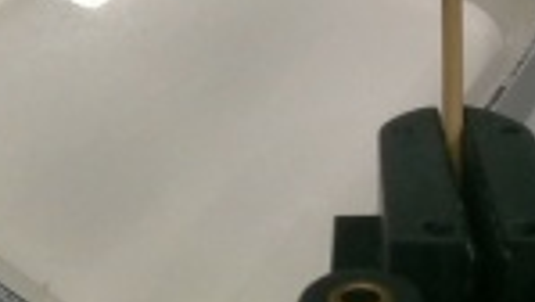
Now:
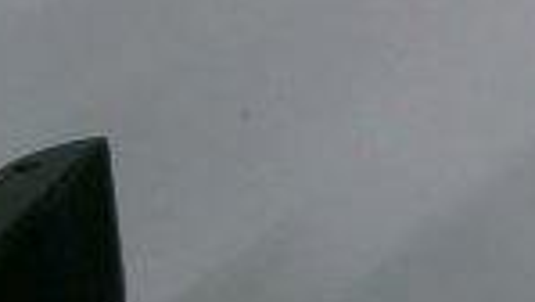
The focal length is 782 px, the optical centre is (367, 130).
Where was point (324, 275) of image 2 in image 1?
out of view
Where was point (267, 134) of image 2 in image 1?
out of view
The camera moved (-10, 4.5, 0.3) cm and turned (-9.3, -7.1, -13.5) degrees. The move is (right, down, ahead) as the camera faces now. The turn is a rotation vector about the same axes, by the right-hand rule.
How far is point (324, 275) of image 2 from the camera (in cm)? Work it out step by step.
Same point in image 1: out of view, so can't triangulate
Depth ≈ 13.0 cm
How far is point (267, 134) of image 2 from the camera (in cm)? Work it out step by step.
Same point in image 1: out of view, so can't triangulate
Depth ≈ 14.2 cm
